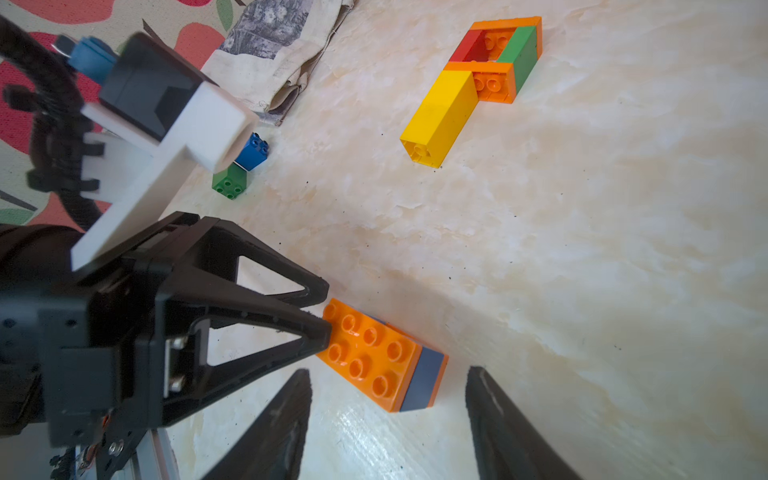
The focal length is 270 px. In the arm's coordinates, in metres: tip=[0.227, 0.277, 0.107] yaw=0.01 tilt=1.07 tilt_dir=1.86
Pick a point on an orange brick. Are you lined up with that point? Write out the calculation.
Orange brick: at (494, 75)
Going straight down, the gripper lands at: (456, 394)
Error right in the picture: about 0.068 m
Error up in the picture: about 0.219 m
Picture right, in the arm's axes = (cos(yaw), sin(yaw)) = (cos(0.01), sin(0.01)) = (1.000, 0.010)
Picture up, in the arm's axes = (-sin(yaw), cos(yaw)) = (-0.010, 1.000)
Move = error right * picture right + error up * picture up = 0.068 * (1.000, 0.010) + 0.219 * (-0.010, 1.000) = (0.066, 0.220) m
New position = tip + move = (0.227, 0.277) + (0.066, 0.220) = (0.293, 0.497) m
Length of the move = sqrt(0.066^2 + 0.220^2) = 0.230 m
Lined up (within 0.02 m)? 0.230 >= 0.02, so no
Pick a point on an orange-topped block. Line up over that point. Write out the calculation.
Orange-topped block: at (372, 354)
Going straight down, the gripper lands at: (456, 394)
Error right in the picture: about -0.027 m
Error up in the picture: about 0.015 m
Picture right, in the arm's axes = (cos(yaw), sin(yaw)) = (cos(0.01), sin(0.01)) = (1.000, 0.010)
Picture up, in the arm's axes = (-sin(yaw), cos(yaw)) = (-0.010, 1.000)
Move = error right * picture right + error up * picture up = -0.027 * (1.000, 0.010) + 0.015 * (-0.010, 1.000) = (-0.027, 0.015) m
New position = tip + move = (0.227, 0.277) + (-0.027, 0.015) = (0.200, 0.292) m
Length of the move = sqrt((-0.027)^2 + 0.015^2) = 0.031 m
Lined up before moving (within 0.02 m)? 0.031 >= 0.02, so no
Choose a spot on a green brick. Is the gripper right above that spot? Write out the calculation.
Green brick: at (518, 54)
Going straight down, the gripper lands at: (456, 394)
Error right in the picture: about 0.089 m
Error up in the picture: about 0.225 m
Picture right, in the arm's axes = (cos(yaw), sin(yaw)) = (cos(0.01), sin(0.01)) = (1.000, 0.010)
Picture up, in the arm's axes = (-sin(yaw), cos(yaw)) = (-0.010, 1.000)
Move = error right * picture right + error up * picture up = 0.089 * (1.000, 0.010) + 0.225 * (-0.010, 1.000) = (0.087, 0.226) m
New position = tip + move = (0.227, 0.277) + (0.087, 0.226) = (0.314, 0.503) m
Length of the move = sqrt(0.087^2 + 0.226^2) = 0.242 m
Lined up (within 0.02 m)? 0.242 >= 0.02, so no
